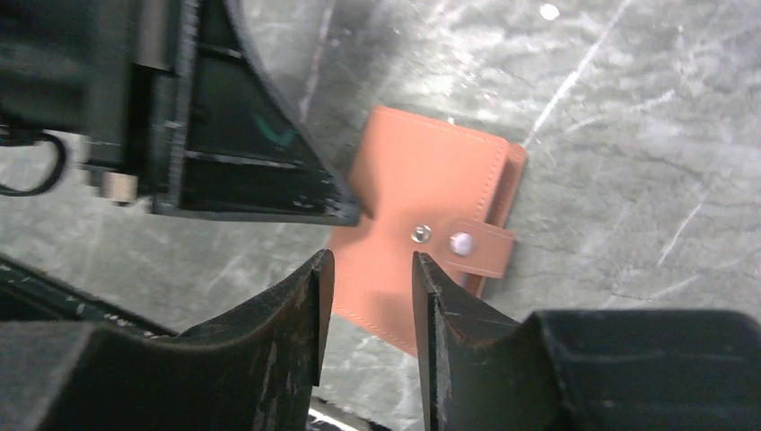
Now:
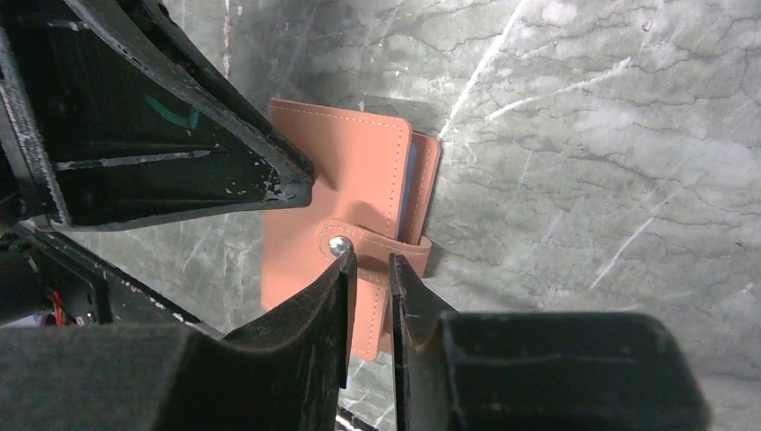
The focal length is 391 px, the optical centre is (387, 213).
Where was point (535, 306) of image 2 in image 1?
[610, 287]
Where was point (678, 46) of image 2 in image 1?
[706, 83]
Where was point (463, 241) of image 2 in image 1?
[543, 233]
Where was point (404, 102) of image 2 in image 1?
[492, 119]
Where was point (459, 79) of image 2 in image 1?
[542, 102]
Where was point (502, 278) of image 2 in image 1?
[579, 264]
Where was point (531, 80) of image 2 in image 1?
[601, 104]
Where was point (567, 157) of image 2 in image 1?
[631, 160]
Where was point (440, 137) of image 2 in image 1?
[524, 146]
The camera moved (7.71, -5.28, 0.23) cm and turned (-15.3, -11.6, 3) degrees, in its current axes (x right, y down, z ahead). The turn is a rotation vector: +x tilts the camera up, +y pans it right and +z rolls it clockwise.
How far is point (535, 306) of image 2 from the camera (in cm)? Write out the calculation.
In image 1: (610, 287)
Lens distortion: small
Without the rotation = (610, 287) rotated by (15.3, 11.6, -3) degrees = (728, 169)
Shift in x = 728 − 535 = 193 px
Pixels from centre = 728 − 387 = 341 px
Depth = (focal length × move right − pixels from centre × move ahead) / shift = (391 × 7.71 − 341 × 0.23) / 193 = (3014.61 − 78.43) / 193 = 2936.18 / 193 = 15.2 cm
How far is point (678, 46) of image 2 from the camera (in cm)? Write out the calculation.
In image 1: (706, 83)
Lens distortion: small
Without the rotation = (706, 83) rotated by (15.3, 11.6, -3) degrees = (932, -131)
Shift in x = 932 − 678 = 254 px
Pixels from centre = 932 − 387 = 545 px
Depth = (focal length × move right − pixels from centre × move ahead) / shift = (391 × 7.71 − 545 × 0.23) / 254 = (3014.61 − 125.35) / 254 = 2889.26 / 254 = 11.4 cm
